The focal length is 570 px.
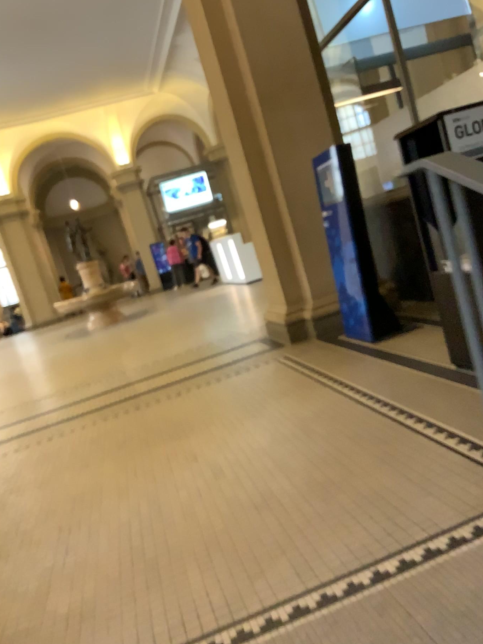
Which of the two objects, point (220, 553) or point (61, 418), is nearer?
point (220, 553)

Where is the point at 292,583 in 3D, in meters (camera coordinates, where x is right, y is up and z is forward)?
(0.14, -0.75, 1.63)

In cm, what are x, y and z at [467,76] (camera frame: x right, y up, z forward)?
(150, 164, 382)

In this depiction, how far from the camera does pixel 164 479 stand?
2.70 meters

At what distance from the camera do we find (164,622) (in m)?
1.62

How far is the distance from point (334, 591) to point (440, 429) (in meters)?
1.04

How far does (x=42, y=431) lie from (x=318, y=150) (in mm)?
3027

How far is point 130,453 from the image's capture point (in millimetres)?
3244

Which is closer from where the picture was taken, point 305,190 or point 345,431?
point 345,431

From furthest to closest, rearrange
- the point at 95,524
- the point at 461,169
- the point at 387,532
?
1. the point at 95,524
2. the point at 387,532
3. the point at 461,169

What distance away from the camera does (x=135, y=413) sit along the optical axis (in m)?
4.18

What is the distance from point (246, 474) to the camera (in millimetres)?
2475

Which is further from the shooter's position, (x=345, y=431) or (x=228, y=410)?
(x=228, y=410)

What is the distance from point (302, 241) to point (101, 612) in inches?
136

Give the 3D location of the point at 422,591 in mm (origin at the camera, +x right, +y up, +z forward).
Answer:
(457, -681, 1447)

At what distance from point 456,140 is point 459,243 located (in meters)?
2.08

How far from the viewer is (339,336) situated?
454 cm

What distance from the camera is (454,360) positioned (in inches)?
123

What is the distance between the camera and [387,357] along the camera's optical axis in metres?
3.62

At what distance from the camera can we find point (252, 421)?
3162 millimetres

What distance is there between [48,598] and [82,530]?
454 mm

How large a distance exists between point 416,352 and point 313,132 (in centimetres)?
197

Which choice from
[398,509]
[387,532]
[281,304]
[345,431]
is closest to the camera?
[387,532]
